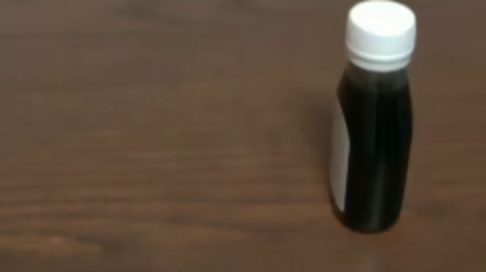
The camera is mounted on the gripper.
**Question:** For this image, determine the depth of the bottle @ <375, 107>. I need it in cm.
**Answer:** Estimated at 28.8 cm.

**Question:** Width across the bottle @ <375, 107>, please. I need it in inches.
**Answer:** Close to 1.3 in.

